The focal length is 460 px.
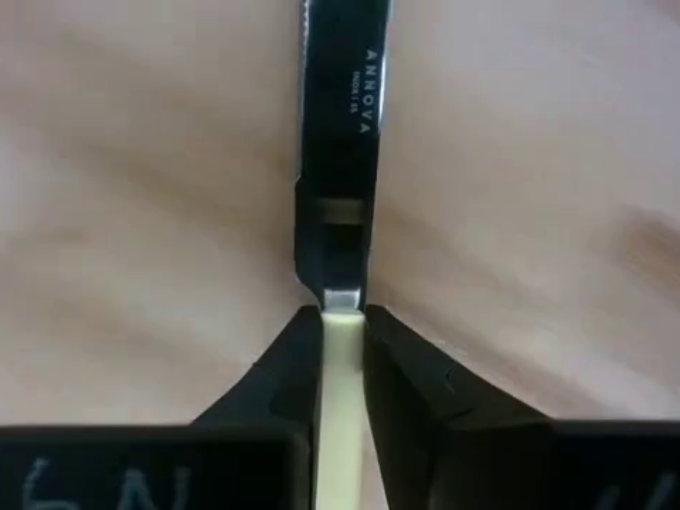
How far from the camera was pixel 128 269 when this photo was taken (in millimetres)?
113

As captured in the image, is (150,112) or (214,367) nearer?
(150,112)

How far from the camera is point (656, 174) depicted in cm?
9.9

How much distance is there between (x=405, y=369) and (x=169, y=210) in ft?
0.213

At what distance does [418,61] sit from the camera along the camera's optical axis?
90 millimetres

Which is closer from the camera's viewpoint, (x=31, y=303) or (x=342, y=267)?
(x=342, y=267)

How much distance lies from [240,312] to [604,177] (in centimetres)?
8.8

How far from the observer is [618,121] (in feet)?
0.310

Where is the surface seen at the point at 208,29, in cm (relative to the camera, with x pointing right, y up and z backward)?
(-2.6, 4.4, -8.8)

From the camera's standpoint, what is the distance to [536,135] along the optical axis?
0.315ft

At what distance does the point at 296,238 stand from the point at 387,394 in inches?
1.38

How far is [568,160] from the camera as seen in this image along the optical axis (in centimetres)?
9.8

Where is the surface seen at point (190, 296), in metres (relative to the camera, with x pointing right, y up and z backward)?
(-0.038, -0.011, -0.116)

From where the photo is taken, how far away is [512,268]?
110 mm

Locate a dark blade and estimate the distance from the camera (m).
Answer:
(337, 128), 0.086 m

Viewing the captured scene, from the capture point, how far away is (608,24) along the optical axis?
0.087 m

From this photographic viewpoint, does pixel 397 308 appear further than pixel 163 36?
Yes

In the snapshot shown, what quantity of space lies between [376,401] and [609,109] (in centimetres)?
7.3
